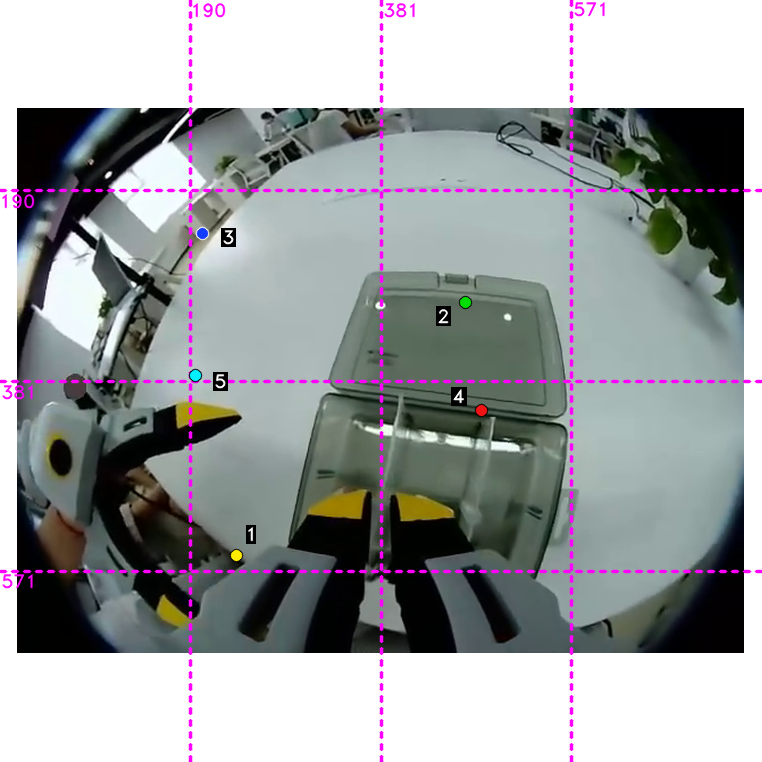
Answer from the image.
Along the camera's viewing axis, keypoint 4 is 13.9 cm out.
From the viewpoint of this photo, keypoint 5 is 28.2 cm away.
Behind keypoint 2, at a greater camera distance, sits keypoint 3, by 257.3 cm.
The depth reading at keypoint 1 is 17.7 cm.
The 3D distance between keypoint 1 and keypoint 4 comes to 28.1 cm.
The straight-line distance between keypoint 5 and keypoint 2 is 36.4 cm.
